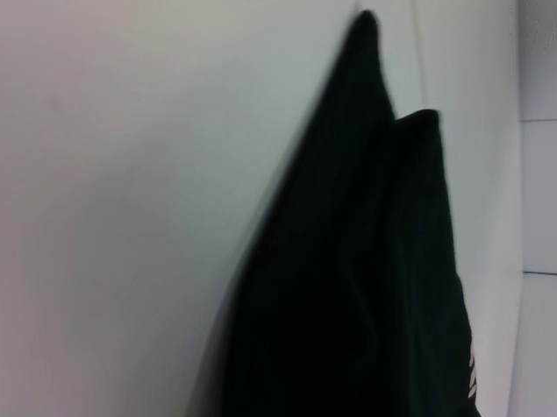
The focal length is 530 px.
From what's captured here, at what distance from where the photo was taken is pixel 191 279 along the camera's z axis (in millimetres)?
145

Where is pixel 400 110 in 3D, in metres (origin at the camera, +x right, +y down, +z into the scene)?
(0.072, -0.058, 0.317)

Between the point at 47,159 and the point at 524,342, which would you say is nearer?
the point at 47,159

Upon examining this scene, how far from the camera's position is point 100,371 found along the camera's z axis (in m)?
0.117

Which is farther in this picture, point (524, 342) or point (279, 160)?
point (524, 342)

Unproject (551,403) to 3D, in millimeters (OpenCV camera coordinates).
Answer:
(481, 345, 953)

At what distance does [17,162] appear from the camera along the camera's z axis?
98mm

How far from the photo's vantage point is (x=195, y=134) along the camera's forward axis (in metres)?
0.144

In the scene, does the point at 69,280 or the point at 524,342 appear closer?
the point at 69,280

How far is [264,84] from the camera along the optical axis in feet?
0.577

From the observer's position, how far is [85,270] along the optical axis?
11.2 centimetres

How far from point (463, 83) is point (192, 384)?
414 mm

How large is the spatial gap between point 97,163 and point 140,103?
1.9 centimetres

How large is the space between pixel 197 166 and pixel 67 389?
0.064 metres

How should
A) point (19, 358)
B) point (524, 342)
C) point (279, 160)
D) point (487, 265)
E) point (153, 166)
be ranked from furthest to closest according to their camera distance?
point (524, 342)
point (487, 265)
point (279, 160)
point (153, 166)
point (19, 358)

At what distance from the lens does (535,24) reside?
831mm

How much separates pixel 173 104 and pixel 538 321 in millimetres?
1117

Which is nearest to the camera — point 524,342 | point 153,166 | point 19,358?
point 19,358

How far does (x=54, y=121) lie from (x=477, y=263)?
560 mm

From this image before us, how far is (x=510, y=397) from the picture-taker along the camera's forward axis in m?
0.986

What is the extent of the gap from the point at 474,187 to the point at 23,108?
51.9 cm

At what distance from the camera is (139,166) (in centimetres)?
12.5

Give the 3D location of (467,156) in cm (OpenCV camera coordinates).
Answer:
(18.1, -5.0, 51.7)
